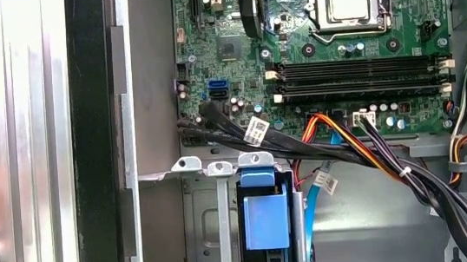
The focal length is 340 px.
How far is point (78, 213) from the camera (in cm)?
15.4
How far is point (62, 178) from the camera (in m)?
0.336
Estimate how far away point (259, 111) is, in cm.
30.3
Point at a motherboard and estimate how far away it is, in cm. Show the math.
Position in the image: (291, 32)
Edges: (174, 40), (448, 40)
Size in pixels = 448 - 174 = 274 px
Real size ≈ 24.4 cm
Distance = focal length · real size / size in pixels = 340 · 24.4 / 274 = 30.3 cm
